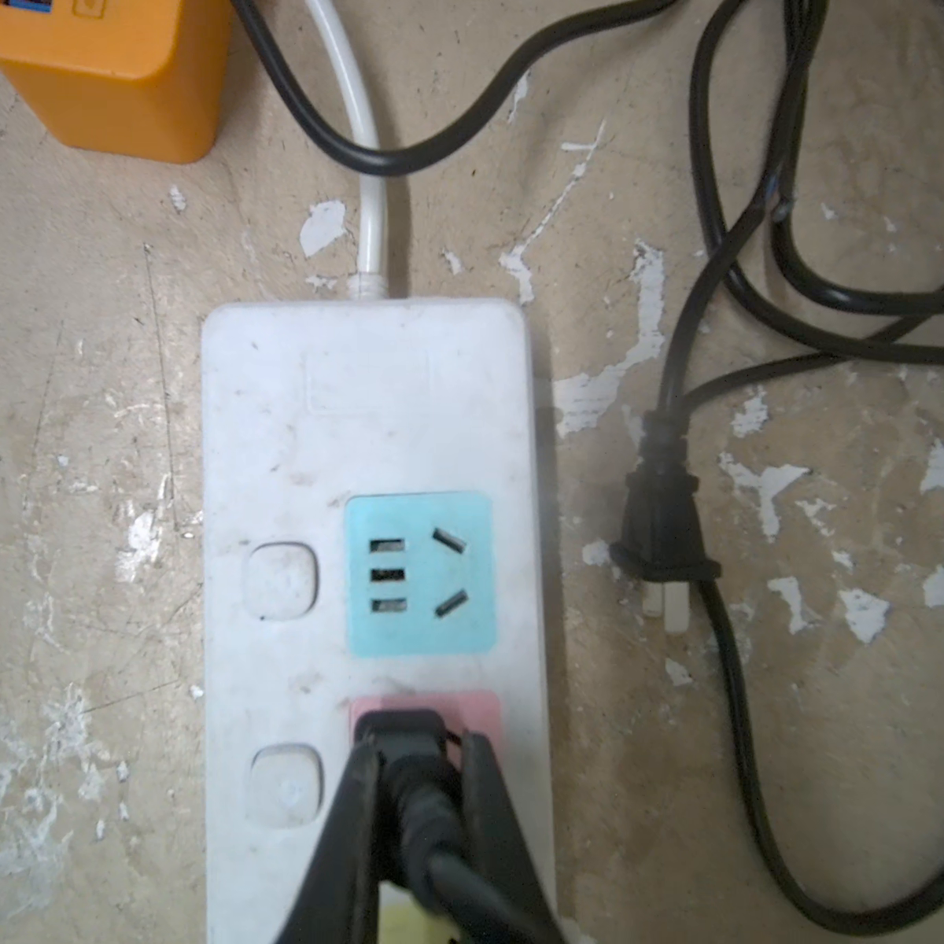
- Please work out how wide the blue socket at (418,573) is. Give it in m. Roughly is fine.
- That'd be about 0.03 m.
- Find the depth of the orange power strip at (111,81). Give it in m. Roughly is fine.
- The camera is 0.13 m from the orange power strip at (111,81).
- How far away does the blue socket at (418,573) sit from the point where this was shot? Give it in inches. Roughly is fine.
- Somewhere near 5 in.
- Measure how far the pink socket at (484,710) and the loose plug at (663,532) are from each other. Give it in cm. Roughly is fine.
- About 6 cm apart.
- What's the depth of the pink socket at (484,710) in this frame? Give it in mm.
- Estimated at 115 mm.
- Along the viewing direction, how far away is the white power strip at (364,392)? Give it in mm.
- Roughly 121 mm from the viewpoint.
